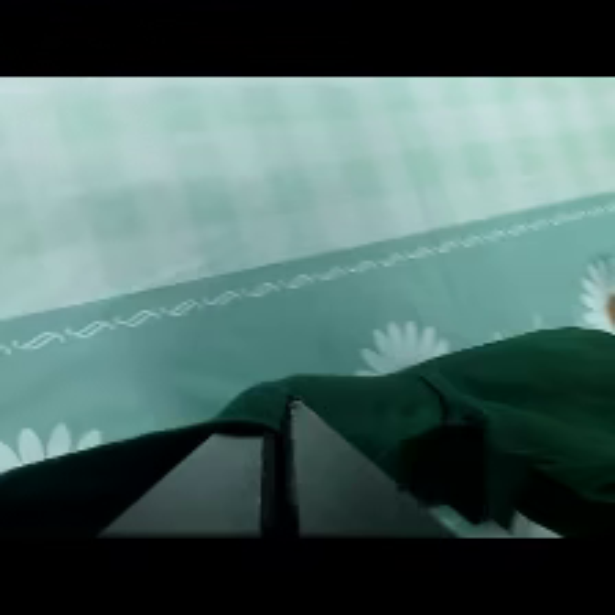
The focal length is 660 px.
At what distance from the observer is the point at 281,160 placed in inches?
22.09

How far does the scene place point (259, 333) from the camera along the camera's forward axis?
1.679 feet

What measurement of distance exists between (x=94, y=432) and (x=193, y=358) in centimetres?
8.8

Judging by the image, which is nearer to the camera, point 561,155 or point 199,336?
point 199,336

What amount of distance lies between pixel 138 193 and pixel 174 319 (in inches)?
3.90

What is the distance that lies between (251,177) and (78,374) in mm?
215

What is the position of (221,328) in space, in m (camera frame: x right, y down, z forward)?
(-0.049, 0.007, 0.498)

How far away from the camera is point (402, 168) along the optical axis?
623mm

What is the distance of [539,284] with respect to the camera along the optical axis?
678 mm

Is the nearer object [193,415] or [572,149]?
[193,415]

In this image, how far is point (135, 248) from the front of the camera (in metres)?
0.480

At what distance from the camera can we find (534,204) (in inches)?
27.51

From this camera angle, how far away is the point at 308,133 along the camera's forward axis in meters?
0.581

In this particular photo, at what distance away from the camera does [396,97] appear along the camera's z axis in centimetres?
64.1

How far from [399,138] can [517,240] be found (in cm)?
16.5

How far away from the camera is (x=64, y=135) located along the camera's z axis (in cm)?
47.6

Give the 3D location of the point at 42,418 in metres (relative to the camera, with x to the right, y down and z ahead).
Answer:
(-0.156, 0.064, 0.422)

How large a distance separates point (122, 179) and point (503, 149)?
1.355 ft

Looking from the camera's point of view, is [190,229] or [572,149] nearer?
[190,229]

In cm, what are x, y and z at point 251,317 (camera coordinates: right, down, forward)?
(-2.7, -0.1, 51.2)

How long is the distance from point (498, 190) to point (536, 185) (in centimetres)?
6.0
